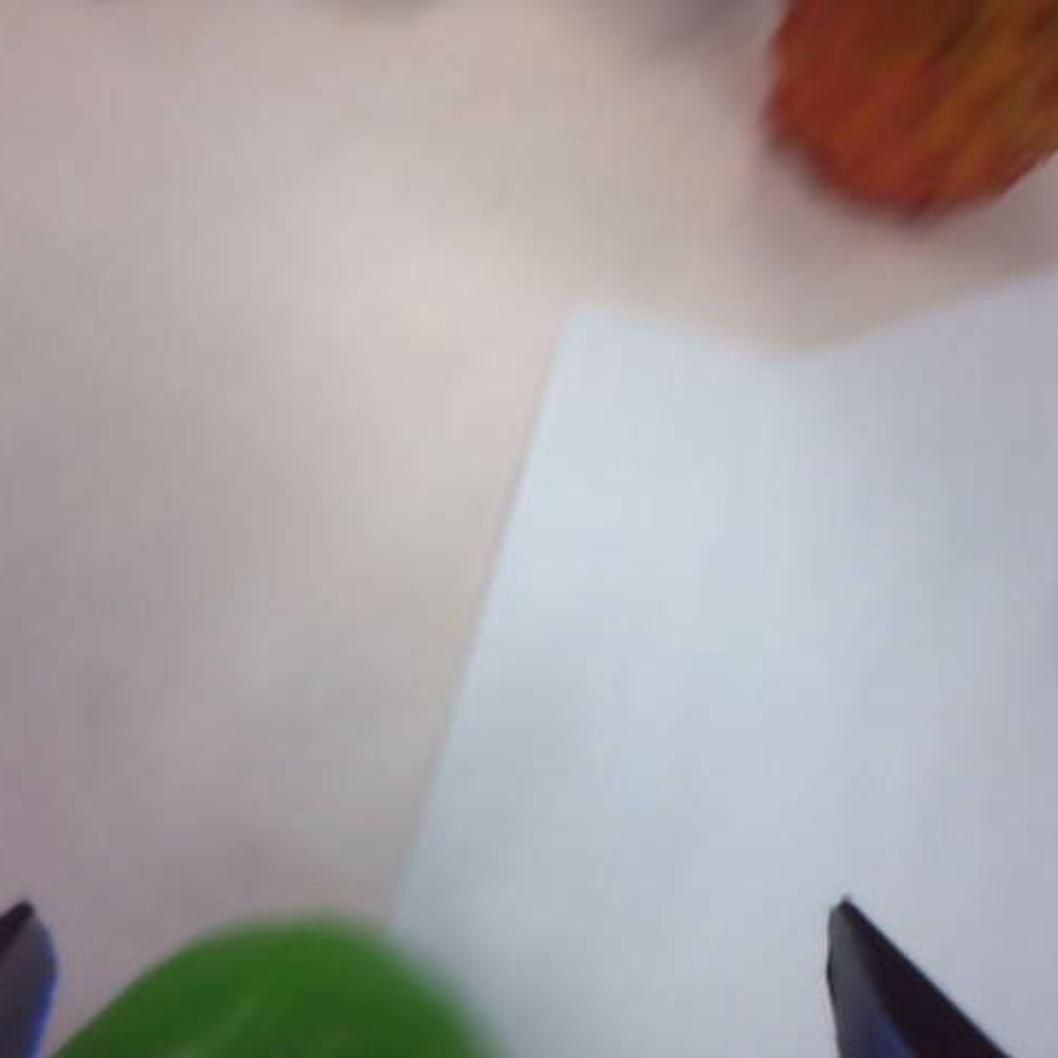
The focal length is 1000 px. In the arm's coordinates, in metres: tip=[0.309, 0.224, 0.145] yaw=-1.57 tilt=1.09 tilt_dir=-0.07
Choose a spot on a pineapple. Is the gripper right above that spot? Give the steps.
Pineapple: at (924, 104)
Where the gripper would land: (408, 987)
Gap right in the picture ≈ 0.118 m
Gap up in the picture ≈ 0.220 m
Picture right, in the arm's axes = (cos(yaw), sin(yaw)) = (cos(-1.57), sin(-1.57)) = (0.001, -1.000)
Picture up, in the arm's axes = (-sin(yaw), cos(yaw)) = (1.000, 0.001)
Move = gap right * picture right + gap up * picture up = 0.118 * (0.001, -1.000) + 0.220 * (1.000, 0.001) = (0.220, -0.118) m
Target = tip + move = (0.309, 0.224) + (0.220, -0.118) = (0.529, 0.106) m
Length of the move = sqrt(0.220^2 + (-0.118)^2) = 0.250 m
Lined up (within 0.02 m)? 0.250 >= 0.02, so no
